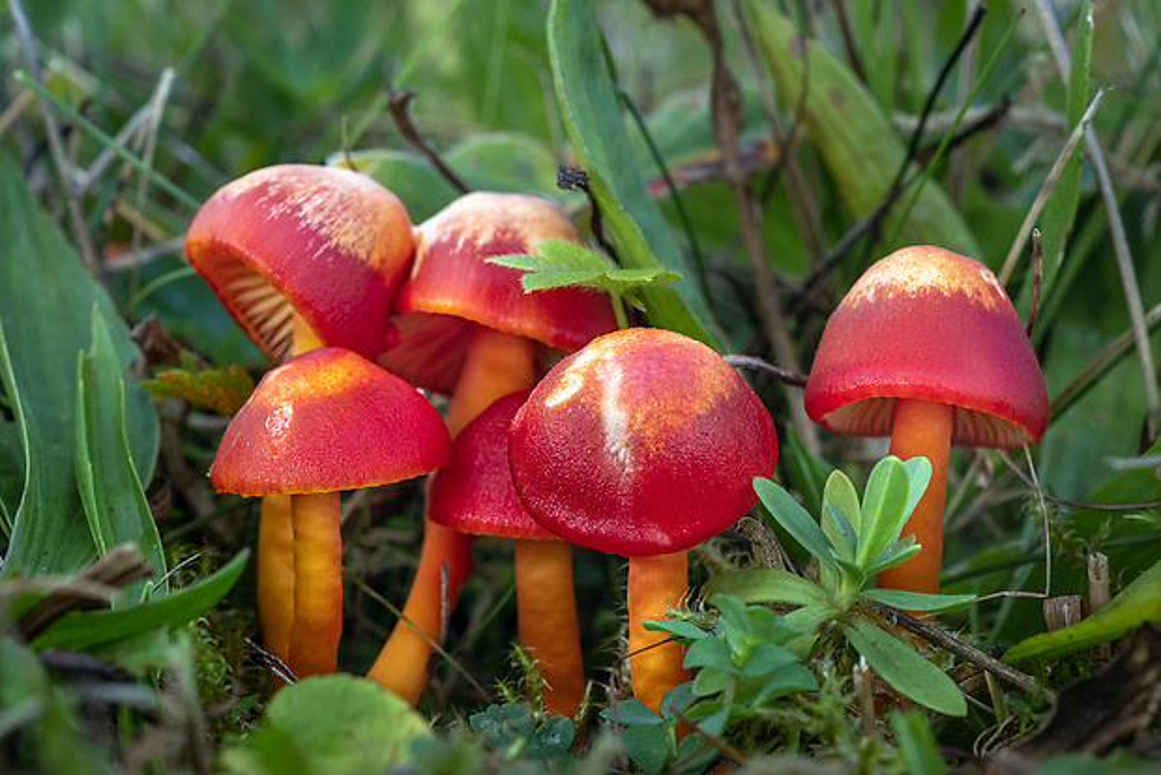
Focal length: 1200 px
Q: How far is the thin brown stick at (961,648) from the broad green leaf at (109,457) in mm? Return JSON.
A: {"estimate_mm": 95}
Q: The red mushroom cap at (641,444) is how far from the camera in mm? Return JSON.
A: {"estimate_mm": 117}
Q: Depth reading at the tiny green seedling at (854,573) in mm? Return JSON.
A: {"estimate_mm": 114}
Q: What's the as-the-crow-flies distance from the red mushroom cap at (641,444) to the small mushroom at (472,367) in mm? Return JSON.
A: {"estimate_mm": 44}
